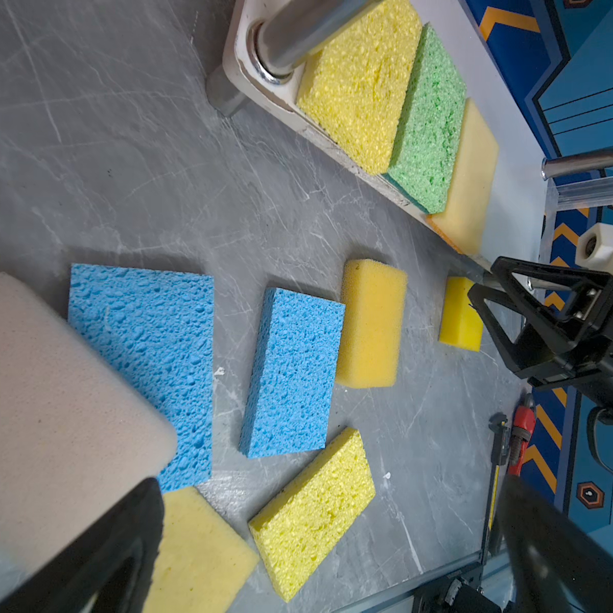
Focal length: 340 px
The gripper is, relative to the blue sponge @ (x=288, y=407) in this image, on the right.
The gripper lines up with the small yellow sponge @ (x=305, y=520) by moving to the left.
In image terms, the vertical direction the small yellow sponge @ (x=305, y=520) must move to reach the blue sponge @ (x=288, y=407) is up.
